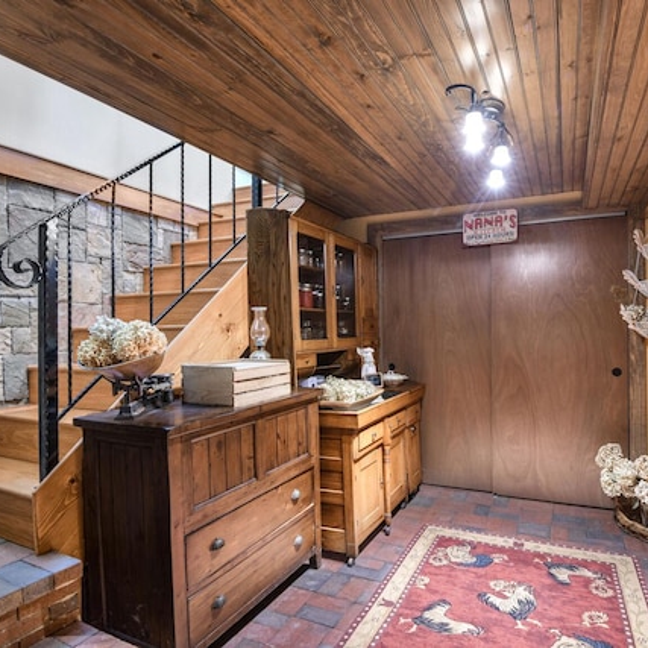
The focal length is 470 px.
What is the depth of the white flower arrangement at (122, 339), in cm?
181.9
